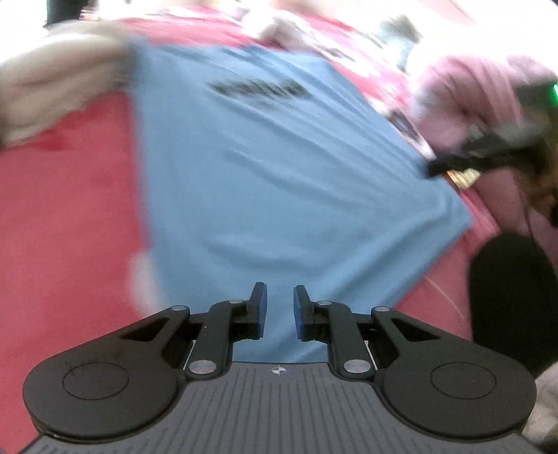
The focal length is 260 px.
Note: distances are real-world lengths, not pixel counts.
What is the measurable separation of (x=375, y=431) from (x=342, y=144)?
0.341m

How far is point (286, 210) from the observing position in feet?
0.829

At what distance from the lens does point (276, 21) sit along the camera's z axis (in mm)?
517

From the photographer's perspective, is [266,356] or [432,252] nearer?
[266,356]

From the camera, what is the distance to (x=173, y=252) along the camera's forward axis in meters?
0.199

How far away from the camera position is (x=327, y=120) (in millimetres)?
356

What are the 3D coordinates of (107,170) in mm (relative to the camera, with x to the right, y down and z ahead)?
(-171, -58, 212)

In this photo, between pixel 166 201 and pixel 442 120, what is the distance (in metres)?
0.539

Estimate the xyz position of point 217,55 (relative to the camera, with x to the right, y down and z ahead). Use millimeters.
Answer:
(-122, -331, 407)

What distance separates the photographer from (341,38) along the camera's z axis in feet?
2.909

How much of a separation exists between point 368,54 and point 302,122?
2.795ft

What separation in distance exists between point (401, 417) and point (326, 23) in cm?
146.0

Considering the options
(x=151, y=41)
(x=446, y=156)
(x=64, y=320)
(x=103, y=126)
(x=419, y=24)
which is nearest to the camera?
(x=64, y=320)

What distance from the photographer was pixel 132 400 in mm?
44

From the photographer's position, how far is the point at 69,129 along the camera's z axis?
0.219m

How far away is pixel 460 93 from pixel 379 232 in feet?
1.332

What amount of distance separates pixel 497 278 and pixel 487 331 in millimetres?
74

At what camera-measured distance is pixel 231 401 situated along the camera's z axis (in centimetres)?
4.9

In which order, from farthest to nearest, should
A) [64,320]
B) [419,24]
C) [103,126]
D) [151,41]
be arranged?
1. [419,24]
2. [151,41]
3. [103,126]
4. [64,320]

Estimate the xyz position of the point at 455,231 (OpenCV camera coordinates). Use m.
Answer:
(0.268, 0.001, 0.341)

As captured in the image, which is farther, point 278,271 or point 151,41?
point 151,41

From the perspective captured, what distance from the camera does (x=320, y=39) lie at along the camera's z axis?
27.43 inches
